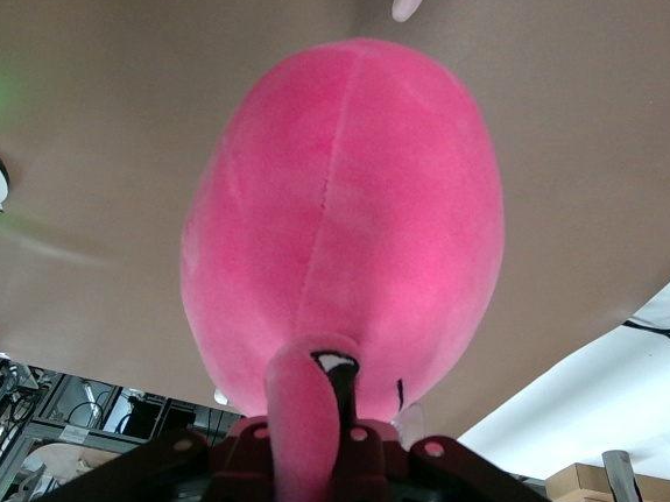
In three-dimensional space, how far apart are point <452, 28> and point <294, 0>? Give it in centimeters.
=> Somewhere around 15 centimeters.
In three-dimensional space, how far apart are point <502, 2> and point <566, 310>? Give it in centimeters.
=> Somewhere around 49 centimeters.
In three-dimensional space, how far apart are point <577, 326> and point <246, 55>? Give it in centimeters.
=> Somewhere around 64 centimeters.
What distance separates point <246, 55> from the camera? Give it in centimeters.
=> Roughly 46 centimeters.
